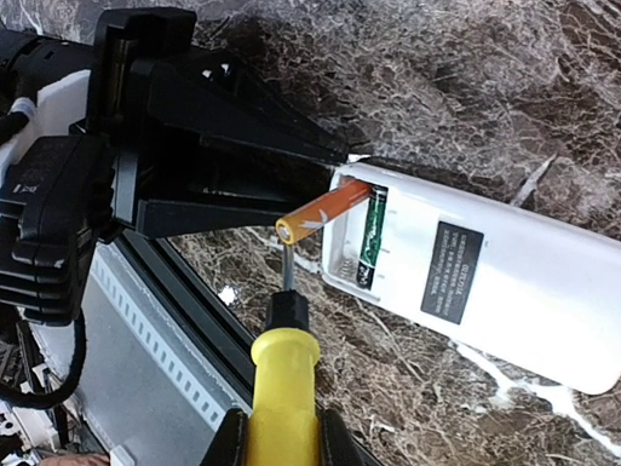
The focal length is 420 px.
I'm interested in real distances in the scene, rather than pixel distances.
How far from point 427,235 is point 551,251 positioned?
0.146ft

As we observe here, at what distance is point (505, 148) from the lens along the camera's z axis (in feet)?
0.444

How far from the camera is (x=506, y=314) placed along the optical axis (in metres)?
0.133

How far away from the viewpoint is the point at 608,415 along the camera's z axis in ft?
0.438

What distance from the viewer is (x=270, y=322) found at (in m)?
0.114

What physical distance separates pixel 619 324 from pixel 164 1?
27.0 centimetres

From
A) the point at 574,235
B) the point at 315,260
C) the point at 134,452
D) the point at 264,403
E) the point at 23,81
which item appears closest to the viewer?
the point at 264,403

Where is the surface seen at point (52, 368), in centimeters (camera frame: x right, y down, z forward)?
(-42.7, 23.3, 57.7)

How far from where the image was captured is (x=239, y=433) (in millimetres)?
79

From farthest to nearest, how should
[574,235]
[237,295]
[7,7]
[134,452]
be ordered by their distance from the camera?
[134,452], [7,7], [237,295], [574,235]

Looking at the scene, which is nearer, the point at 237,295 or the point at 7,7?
the point at 237,295

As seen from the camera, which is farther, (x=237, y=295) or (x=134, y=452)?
(x=134, y=452)

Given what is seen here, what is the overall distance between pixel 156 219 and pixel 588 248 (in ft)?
0.512

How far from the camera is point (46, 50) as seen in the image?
0.483ft

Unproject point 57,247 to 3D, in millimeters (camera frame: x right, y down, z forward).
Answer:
(-54, 4, 78)

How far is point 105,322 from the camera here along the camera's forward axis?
375 millimetres

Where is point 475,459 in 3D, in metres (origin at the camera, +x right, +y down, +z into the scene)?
(0.085, 0.114, 0.178)

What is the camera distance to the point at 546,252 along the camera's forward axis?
12.0 cm

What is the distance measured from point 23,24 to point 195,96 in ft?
1.295

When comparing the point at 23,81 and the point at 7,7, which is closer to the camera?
the point at 23,81

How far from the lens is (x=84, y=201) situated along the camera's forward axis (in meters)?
0.088

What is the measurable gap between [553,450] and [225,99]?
0.673 ft

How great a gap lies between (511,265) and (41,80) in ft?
0.640
